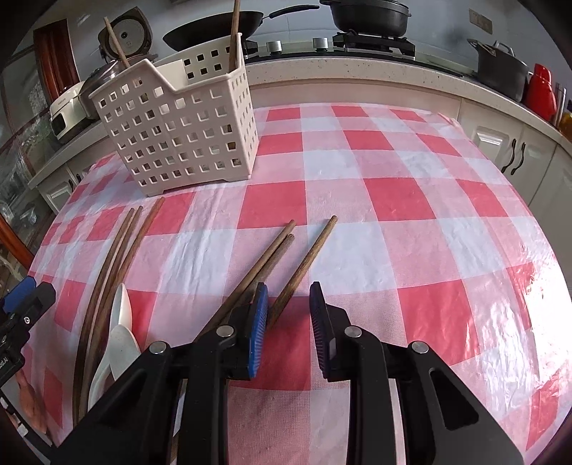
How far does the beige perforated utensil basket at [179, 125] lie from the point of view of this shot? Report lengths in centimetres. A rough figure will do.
16 centimetres.
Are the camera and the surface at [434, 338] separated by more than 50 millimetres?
Yes.
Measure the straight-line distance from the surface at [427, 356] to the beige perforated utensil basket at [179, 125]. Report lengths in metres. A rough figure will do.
0.23 metres.
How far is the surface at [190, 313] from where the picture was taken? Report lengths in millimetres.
132 millimetres.
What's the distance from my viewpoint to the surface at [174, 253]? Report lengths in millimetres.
167 millimetres.
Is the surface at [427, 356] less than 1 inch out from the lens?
No.
